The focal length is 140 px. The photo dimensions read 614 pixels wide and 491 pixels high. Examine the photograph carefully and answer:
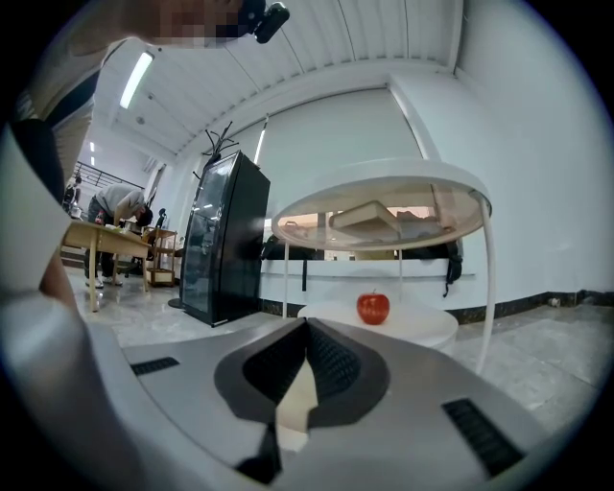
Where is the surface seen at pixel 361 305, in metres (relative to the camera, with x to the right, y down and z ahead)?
(0.123, 0.140, 0.313)

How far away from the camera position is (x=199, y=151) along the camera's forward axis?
2.406 m

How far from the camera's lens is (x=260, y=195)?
106.1 centimetres

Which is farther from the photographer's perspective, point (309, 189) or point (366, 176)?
point (309, 189)

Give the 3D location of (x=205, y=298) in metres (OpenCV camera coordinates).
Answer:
(-0.564, 0.294, 0.676)

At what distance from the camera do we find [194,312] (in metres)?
0.697

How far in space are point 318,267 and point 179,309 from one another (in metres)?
1.049

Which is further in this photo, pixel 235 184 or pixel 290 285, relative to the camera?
pixel 290 285

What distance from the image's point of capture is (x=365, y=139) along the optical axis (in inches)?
45.62

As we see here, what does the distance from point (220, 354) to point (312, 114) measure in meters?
2.227

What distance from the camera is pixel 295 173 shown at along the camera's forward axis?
136.3 centimetres

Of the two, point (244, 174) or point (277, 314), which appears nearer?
point (244, 174)

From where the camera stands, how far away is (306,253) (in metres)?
1.001

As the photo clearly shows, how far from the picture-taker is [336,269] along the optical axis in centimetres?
86.3

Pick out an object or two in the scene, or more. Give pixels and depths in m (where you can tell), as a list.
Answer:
- apple (374, 306): 0.292 m
- wooden table (97, 235)
- person (117, 202)
- tall black cabinet (227, 239): 0.777 m

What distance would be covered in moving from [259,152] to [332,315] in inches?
78.94

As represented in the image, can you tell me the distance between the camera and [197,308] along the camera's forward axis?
0.693m

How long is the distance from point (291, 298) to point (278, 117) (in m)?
2.385
